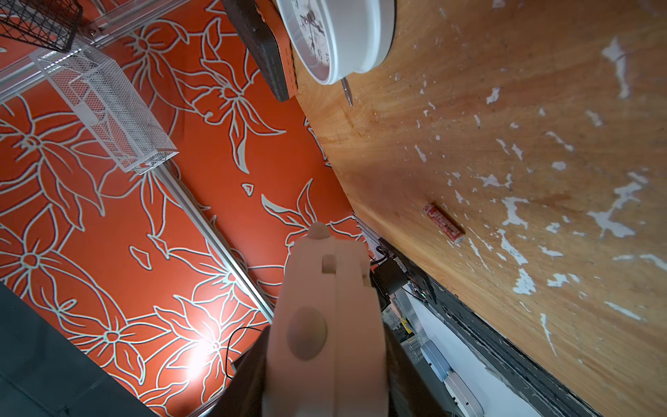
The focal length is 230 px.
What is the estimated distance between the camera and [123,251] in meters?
0.684

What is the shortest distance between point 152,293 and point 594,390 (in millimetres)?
935

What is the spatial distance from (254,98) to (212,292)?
58.9 cm

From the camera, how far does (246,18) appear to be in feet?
1.330

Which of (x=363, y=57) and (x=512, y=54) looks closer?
(x=512, y=54)

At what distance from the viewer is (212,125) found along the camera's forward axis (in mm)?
676

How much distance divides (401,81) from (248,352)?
0.717ft

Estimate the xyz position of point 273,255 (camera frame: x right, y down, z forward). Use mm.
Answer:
(-177, 164, 785)

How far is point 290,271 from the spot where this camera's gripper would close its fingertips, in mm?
29

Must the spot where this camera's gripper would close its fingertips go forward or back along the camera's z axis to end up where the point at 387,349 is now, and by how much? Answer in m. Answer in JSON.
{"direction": "back", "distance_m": 0.019}

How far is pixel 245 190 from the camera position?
0.728 meters

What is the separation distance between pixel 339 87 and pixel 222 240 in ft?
1.915

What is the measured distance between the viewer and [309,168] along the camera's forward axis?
0.757 meters

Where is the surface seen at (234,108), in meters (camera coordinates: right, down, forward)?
(-0.267, -0.258, 0.682)

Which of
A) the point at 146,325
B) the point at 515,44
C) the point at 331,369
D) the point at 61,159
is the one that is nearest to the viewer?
the point at 331,369

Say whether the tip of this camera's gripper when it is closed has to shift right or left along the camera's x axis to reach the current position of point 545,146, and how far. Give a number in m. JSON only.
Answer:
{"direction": "right", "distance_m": 0.119}

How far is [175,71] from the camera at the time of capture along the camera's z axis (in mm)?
633

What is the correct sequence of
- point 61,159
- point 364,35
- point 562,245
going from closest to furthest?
point 562,245 → point 364,35 → point 61,159

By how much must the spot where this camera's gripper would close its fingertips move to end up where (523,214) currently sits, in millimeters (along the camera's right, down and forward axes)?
(138, -44, 69)

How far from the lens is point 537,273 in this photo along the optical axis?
0.181 metres

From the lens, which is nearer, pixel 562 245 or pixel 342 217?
pixel 562 245

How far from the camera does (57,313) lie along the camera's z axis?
0.671 m

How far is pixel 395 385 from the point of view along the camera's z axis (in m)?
0.067

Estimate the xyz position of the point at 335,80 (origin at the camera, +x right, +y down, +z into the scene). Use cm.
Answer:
(0.8, -10.1, 20.6)

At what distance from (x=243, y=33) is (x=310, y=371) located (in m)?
0.590

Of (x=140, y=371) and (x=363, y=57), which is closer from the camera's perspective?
(x=363, y=57)

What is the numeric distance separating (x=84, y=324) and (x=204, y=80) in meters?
0.760
